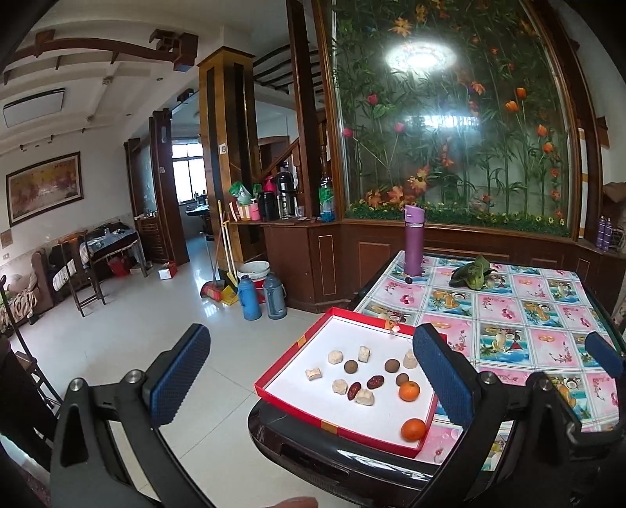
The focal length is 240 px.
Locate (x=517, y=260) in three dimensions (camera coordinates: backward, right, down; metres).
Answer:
(-1.112, 1.322, 0.015)

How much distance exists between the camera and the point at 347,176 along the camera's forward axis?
164.7 centimetres

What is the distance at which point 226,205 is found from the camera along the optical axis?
6.863ft

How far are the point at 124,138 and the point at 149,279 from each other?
9.709 feet

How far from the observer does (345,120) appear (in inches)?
59.36

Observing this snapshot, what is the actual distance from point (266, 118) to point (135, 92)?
3226mm

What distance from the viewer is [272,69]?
285.5cm

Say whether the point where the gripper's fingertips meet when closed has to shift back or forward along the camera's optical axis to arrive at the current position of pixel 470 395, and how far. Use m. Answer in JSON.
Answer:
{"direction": "back", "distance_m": 0.075}

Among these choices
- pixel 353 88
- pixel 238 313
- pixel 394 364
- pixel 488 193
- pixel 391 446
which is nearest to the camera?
pixel 391 446

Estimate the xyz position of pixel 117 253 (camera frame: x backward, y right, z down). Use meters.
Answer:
(-3.032, -3.165, -0.064)

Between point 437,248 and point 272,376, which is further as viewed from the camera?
point 437,248

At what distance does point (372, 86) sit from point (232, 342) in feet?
6.785

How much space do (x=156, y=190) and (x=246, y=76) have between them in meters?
2.182

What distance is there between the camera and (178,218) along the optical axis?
3.276 m

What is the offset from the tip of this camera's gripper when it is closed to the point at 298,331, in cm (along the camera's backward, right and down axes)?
(-157.2, -8.4, 50.5)

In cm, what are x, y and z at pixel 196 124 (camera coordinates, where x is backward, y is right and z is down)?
(-436.6, -255.4, -300.6)

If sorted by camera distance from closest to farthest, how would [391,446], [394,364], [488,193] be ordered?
[391,446] < [394,364] < [488,193]

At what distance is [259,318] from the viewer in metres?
1.906

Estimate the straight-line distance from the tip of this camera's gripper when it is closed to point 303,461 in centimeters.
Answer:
26.4

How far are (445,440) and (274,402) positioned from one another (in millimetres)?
257

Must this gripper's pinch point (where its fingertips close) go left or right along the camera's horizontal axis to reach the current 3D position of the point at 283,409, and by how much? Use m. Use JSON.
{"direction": "left", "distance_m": 0.039}

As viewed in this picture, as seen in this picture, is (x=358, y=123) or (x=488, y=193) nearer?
(x=488, y=193)

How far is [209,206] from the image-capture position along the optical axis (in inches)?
87.91

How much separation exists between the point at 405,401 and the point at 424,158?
4.802 ft

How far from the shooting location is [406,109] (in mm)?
1261

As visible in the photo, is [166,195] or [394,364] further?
[166,195]

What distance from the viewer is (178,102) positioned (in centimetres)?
250.8
